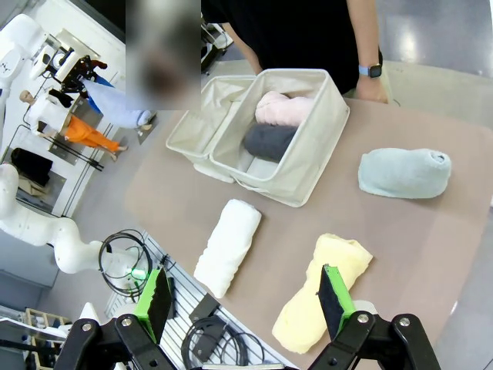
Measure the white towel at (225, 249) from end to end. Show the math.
True span ≈ 20.9 cm
Endpoints: (207, 287), (248, 204)
Apparent span = sqrt((248 - 207)^2 + (287 - 204)^2) = 93 px
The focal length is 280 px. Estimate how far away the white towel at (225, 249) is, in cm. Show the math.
Depth = focal length * true span / apparent span = 280 * 20.9 / 93 = 62.9 cm
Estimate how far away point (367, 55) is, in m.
0.58
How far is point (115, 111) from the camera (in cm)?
71.0
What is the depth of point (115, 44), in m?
3.44
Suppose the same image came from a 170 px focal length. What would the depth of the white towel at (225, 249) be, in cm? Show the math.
Depth = focal length * true span / apparent span = 170 * 20.9 / 93 = 38.2 cm
